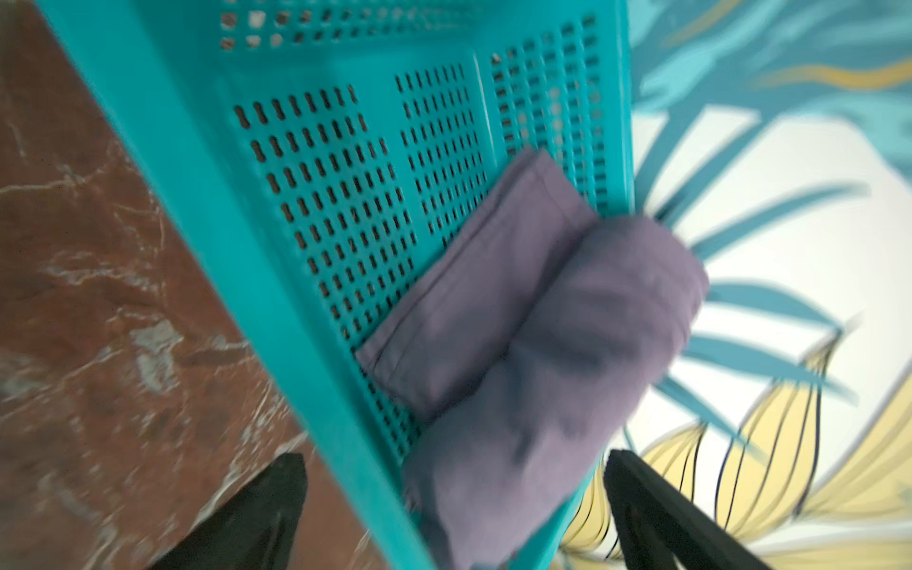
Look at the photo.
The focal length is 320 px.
How far is the teal basket @ column 321, row 129 from the fingertips, broken down into sideways, up-down and forward-back? I need it in cm. 7.4 cm to the left / 7.9 cm up / 13.3 cm forward
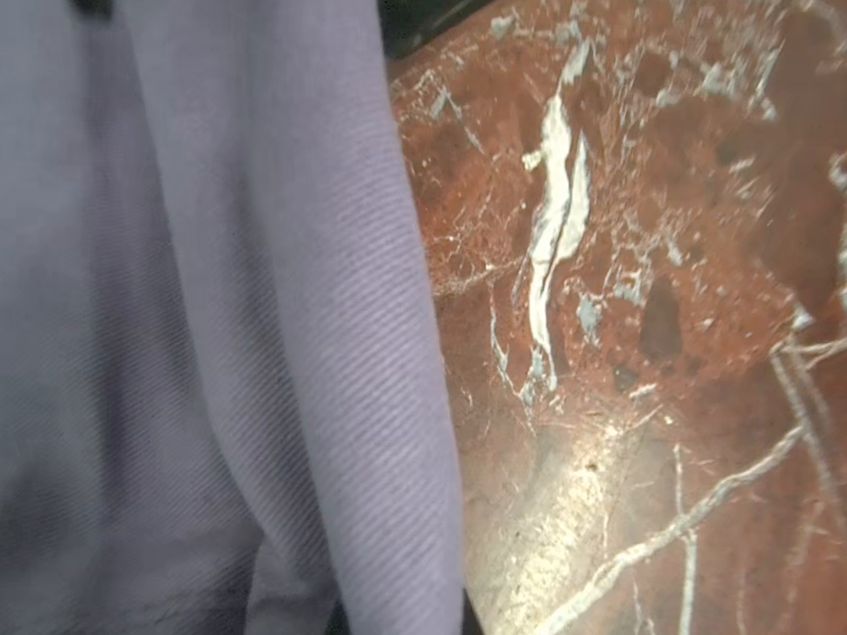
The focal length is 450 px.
How far is the fabric @ column 109, row 439 from the fingertips, broken down into sideways, up-down and forward-back? I need it in cm. 7.6 cm to the left / 0.9 cm up / 3.0 cm forward
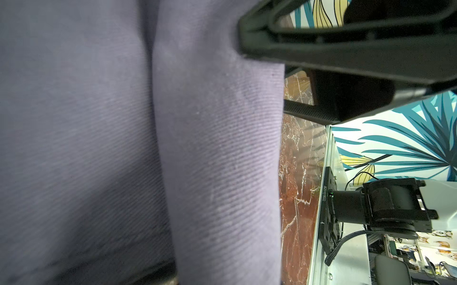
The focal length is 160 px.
How far is the fabric @ column 67, row 55 from the fingertips, broken down into sideways, up-down and forward-back? I need it in cm. 6.3 cm to the left / 8.8 cm up / 0.7 cm forward
